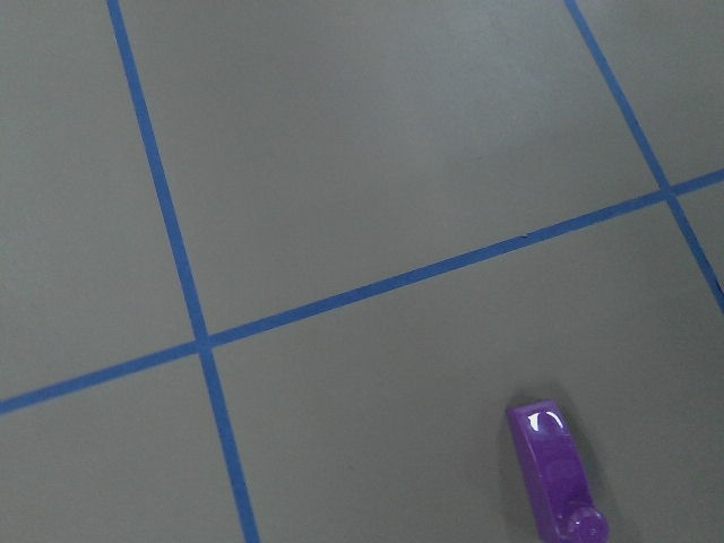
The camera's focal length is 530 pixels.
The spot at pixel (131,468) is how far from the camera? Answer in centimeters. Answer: 35.8 cm
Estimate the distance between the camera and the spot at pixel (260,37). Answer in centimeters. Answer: 44.5 cm
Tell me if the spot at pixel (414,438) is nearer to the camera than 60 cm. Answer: yep
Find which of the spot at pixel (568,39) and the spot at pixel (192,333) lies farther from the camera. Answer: the spot at pixel (568,39)
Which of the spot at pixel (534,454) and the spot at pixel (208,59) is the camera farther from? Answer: the spot at pixel (208,59)
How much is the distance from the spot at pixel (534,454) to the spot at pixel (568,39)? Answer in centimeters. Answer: 35.7 cm
